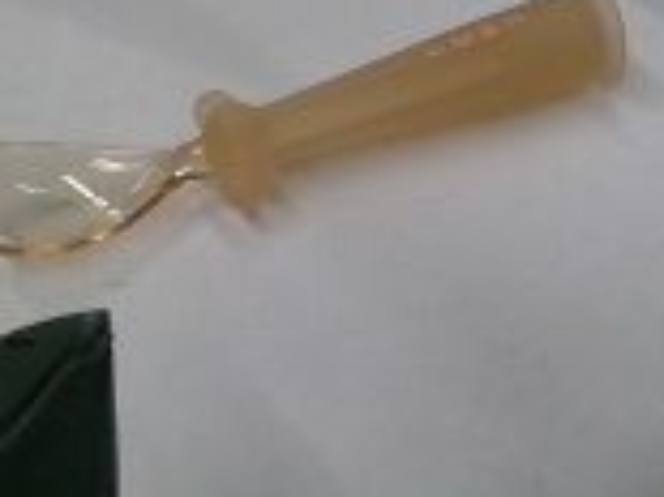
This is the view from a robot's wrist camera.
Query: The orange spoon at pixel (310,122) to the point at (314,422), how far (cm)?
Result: Roughly 5.7 cm
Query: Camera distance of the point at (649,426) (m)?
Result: Roughly 0.135 m
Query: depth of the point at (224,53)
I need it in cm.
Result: Roughly 19.9 cm
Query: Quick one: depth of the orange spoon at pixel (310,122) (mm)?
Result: Roughly 170 mm
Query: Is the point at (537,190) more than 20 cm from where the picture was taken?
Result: Nope
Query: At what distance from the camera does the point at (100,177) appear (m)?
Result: Roughly 0.178 m
